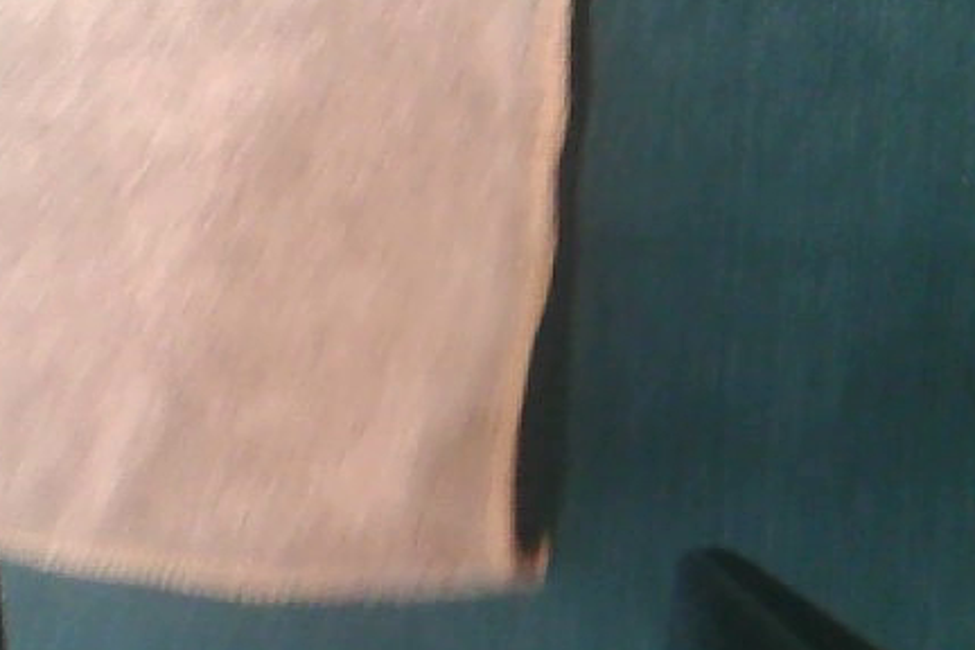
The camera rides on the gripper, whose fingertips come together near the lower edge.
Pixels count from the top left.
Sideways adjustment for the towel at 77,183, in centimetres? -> 4.6cm to the left
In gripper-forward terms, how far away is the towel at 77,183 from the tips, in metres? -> 0.115m
